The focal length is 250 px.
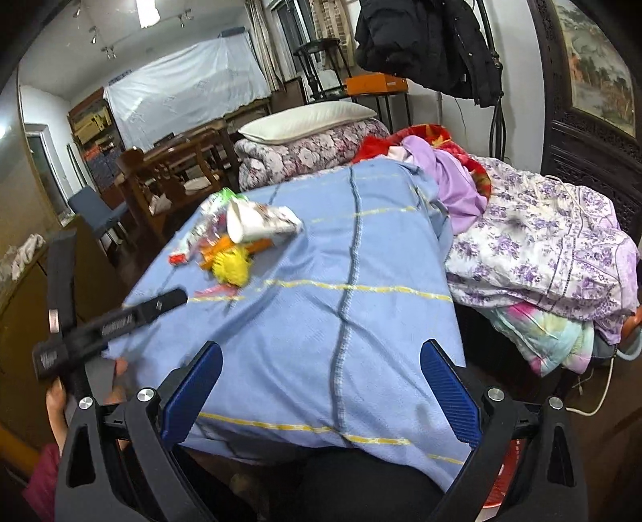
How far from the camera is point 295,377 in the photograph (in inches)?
7.27

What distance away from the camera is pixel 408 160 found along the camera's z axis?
0.570 meters

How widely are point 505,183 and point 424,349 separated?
0.872m

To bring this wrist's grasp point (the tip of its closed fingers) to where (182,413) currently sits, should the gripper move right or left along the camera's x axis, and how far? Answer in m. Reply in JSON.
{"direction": "left", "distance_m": 0.050}

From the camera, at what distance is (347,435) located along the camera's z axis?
14.3 centimetres

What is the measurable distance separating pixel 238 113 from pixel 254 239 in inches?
125.75

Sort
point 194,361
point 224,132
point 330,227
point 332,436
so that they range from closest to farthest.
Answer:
1. point 194,361
2. point 332,436
3. point 330,227
4. point 224,132

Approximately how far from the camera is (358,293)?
0.236 metres

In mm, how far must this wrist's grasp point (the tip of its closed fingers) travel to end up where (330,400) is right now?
66

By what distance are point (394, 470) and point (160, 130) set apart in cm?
337.1

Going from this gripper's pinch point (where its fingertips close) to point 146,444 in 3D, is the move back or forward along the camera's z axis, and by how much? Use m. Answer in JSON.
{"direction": "back", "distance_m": 0.088}

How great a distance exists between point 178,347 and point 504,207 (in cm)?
85.3

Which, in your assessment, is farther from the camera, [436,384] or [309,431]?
[309,431]

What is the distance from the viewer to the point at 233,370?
201mm

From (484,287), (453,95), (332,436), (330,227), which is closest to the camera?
(332,436)

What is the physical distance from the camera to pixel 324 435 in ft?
0.484

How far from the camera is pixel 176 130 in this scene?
7.352 ft

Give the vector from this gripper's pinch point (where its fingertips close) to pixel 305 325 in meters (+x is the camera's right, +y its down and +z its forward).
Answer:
(-0.017, 0.011, 0.094)

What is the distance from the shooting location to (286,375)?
18.7 cm

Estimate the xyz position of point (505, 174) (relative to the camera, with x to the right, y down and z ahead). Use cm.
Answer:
(67.1, -36.5, 67.1)

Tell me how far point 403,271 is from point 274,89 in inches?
121.73

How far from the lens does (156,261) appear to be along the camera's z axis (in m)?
0.418

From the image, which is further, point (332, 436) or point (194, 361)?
point (332, 436)

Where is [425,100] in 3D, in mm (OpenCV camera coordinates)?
(645, -1083, 1165)

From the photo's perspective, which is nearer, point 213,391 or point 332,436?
point 332,436

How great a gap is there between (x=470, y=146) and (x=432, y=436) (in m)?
1.475

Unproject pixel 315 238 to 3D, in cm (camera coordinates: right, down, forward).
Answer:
(-1.0, -4.6, 32.0)
